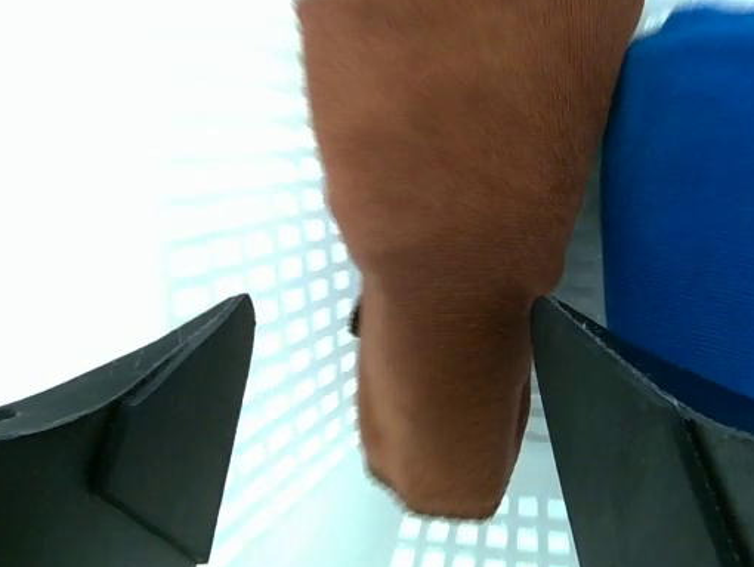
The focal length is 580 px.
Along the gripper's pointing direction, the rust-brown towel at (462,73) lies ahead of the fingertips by 41 mm.
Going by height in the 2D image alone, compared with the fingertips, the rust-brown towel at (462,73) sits higher.
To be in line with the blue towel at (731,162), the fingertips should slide 82 mm right.
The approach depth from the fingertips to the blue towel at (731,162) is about 21 mm.
